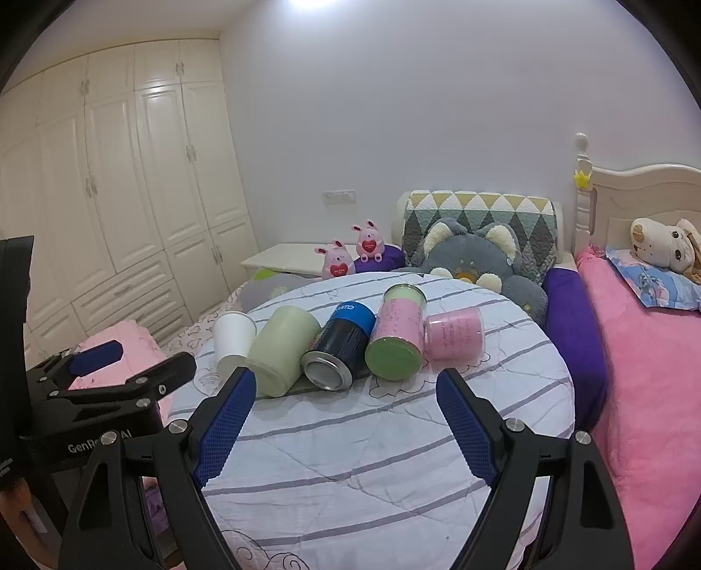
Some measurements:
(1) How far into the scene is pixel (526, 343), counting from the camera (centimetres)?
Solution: approximately 30.6cm
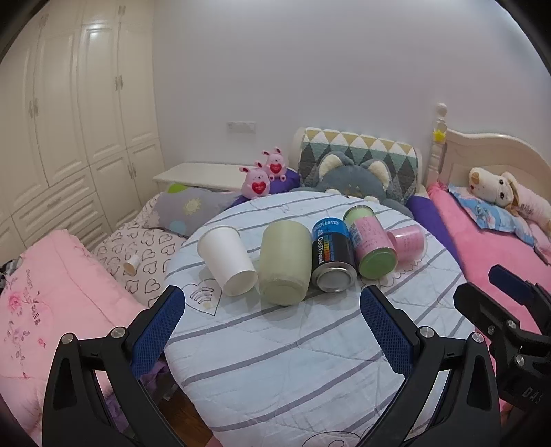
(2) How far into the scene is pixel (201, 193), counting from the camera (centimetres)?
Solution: approximately 118.8cm
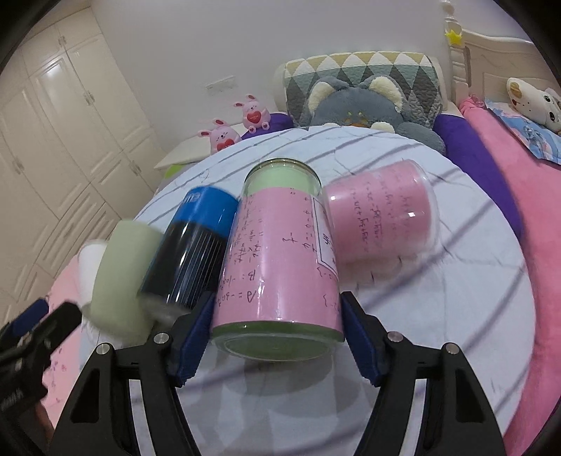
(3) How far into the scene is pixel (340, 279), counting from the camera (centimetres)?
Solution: approximately 14.9cm
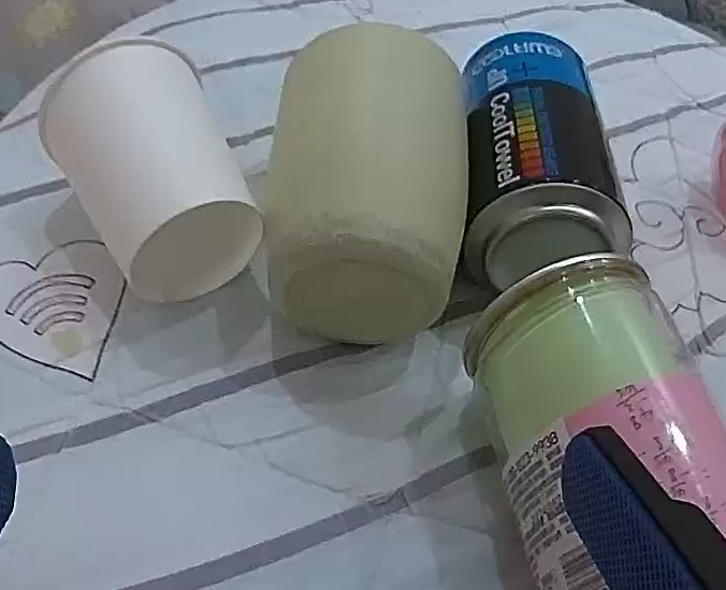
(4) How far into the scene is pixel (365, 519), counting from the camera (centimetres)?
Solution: approximately 19.4cm
